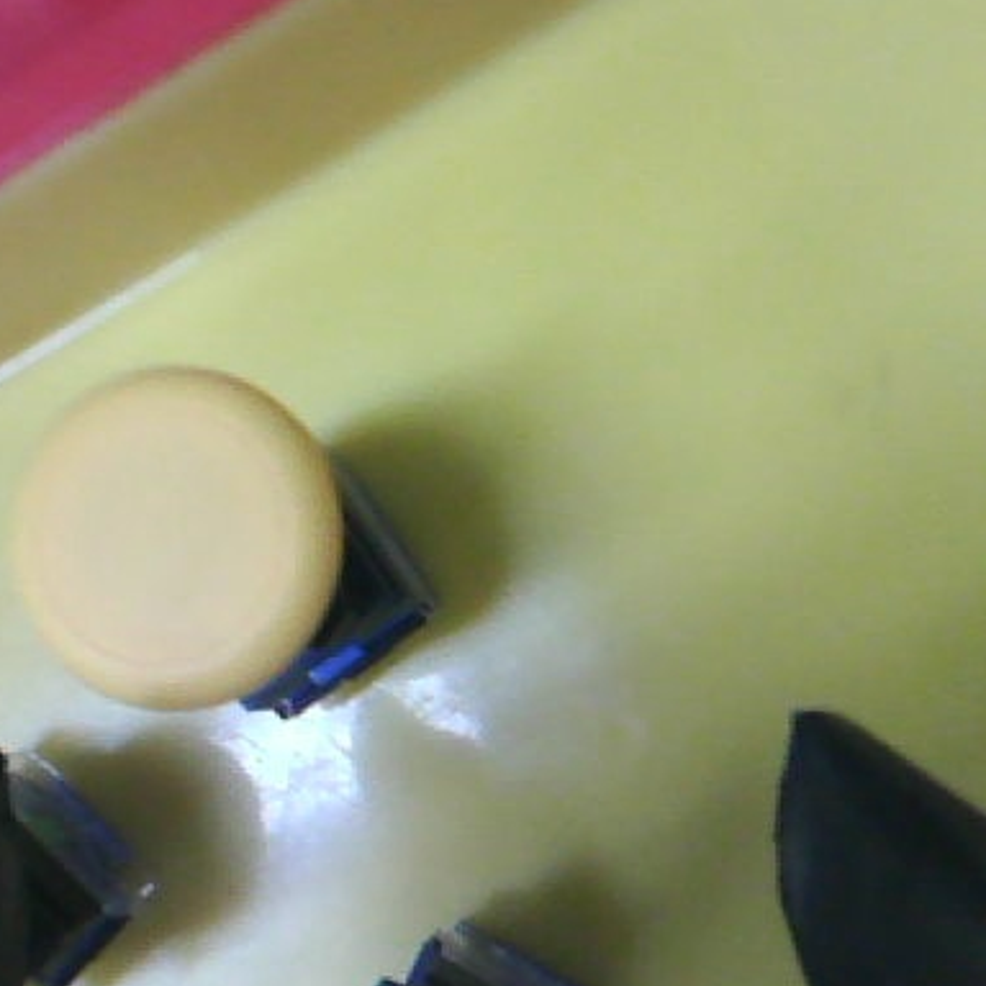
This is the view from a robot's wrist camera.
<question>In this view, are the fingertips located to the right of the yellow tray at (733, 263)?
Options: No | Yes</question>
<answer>No</answer>
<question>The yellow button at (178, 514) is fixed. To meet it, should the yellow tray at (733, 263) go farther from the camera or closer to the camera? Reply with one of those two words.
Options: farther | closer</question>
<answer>closer</answer>
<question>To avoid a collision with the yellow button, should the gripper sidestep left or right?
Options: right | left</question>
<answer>right</answer>
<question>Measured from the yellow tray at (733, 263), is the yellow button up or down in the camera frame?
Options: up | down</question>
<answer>down</answer>
